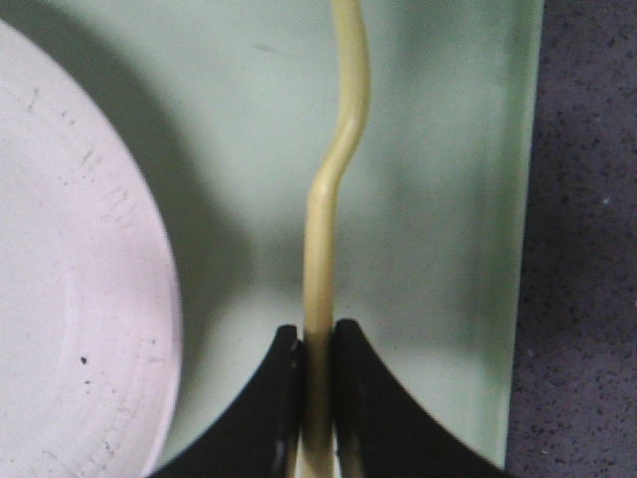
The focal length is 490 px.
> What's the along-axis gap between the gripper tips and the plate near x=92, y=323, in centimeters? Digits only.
4.4
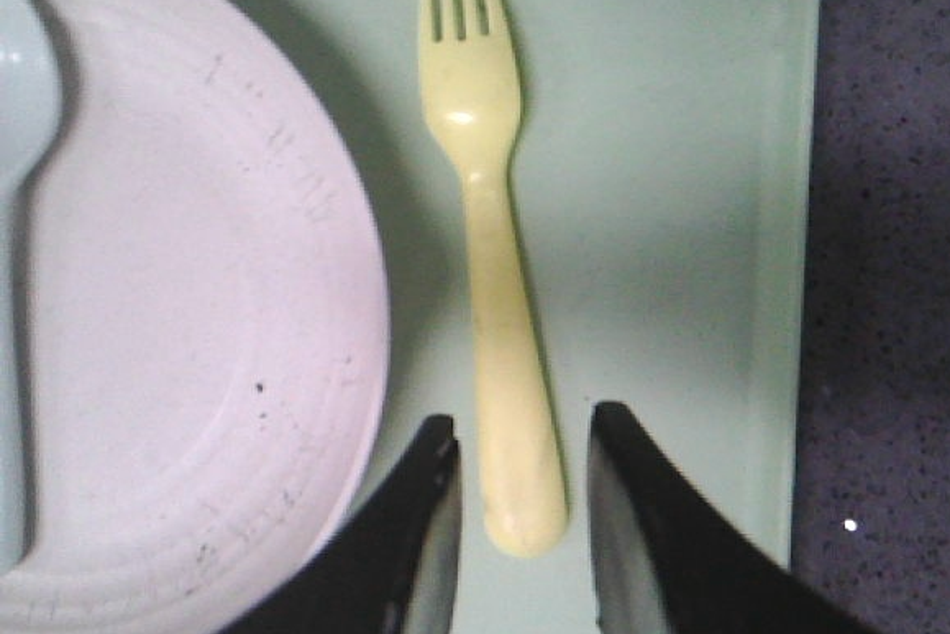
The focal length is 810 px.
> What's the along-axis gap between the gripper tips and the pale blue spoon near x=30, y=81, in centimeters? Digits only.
11.4
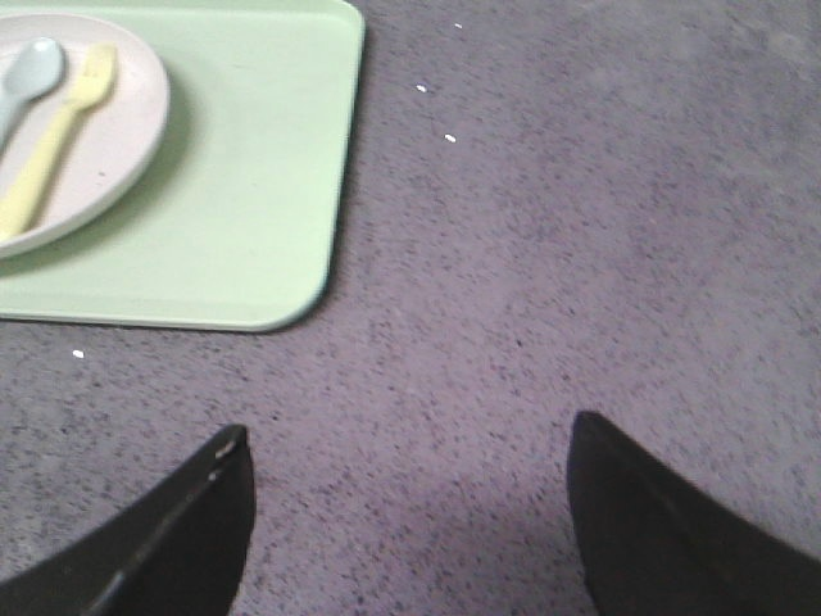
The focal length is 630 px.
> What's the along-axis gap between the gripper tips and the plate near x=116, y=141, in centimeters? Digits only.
29.3
